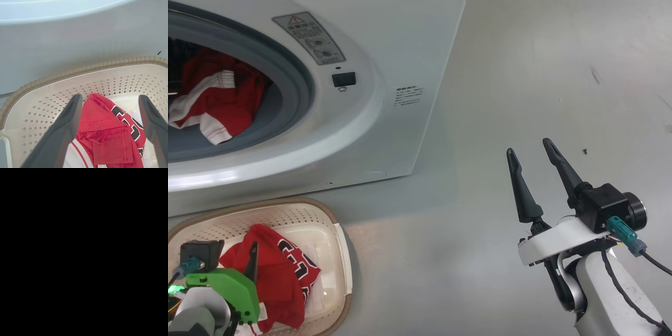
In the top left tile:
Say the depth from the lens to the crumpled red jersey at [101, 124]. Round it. Approximately 26 centimeters
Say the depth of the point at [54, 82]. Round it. Approximately 23 centimeters
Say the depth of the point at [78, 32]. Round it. Approximately 17 centimeters
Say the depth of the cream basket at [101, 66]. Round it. Approximately 22 centimeters
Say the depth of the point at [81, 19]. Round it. Approximately 14 centimeters
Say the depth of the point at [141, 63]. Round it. Approximately 21 centimeters
